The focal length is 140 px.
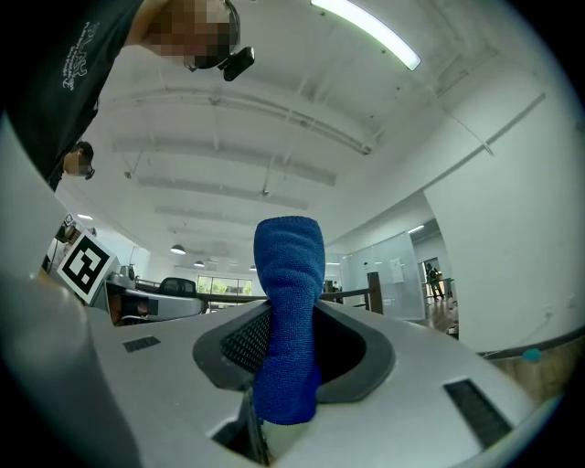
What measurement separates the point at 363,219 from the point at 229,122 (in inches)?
115.97

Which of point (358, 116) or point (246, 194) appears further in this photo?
point (246, 194)

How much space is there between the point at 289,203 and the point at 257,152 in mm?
1941

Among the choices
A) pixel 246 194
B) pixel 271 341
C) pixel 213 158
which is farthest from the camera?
pixel 246 194

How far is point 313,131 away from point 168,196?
14.413 ft

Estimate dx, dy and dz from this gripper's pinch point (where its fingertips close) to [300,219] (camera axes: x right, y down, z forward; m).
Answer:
(0.013, -0.065, 0.014)

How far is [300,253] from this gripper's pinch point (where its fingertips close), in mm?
39

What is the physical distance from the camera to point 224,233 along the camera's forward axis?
556.4cm

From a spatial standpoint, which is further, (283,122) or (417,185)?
(283,122)

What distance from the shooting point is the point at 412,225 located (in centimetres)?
294.9

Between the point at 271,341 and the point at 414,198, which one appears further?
the point at 414,198

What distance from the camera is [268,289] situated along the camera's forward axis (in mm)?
103

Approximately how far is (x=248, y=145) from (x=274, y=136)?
57.1 centimetres

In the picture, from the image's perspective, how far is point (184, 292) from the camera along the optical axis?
37.29 inches

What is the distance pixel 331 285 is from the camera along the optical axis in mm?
3128

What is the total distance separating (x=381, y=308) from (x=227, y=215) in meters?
4.993

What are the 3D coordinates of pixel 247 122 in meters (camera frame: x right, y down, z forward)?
(-0.799, -1.911, 1.950)

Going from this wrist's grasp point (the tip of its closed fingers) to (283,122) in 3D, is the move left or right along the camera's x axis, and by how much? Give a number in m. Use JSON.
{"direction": "left", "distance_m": 0.137}

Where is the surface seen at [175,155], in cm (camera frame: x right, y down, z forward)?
(-264.5, -173.0, 227.4)

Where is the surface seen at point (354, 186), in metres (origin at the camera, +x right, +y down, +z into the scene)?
(1.266, -0.984, 2.658)

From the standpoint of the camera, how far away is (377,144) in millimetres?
2070

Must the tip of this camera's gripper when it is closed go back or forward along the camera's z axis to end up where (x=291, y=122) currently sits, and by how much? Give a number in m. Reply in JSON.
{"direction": "forward", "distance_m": 1.651}

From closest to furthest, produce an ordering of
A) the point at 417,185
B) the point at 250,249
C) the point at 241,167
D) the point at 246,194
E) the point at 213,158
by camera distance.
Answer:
1. the point at 417,185
2. the point at 213,158
3. the point at 241,167
4. the point at 246,194
5. the point at 250,249

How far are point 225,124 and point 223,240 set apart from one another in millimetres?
5170

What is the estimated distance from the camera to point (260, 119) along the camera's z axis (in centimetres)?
191.4

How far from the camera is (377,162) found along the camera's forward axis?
2.109 meters

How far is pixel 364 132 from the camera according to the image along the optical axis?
193.9 cm
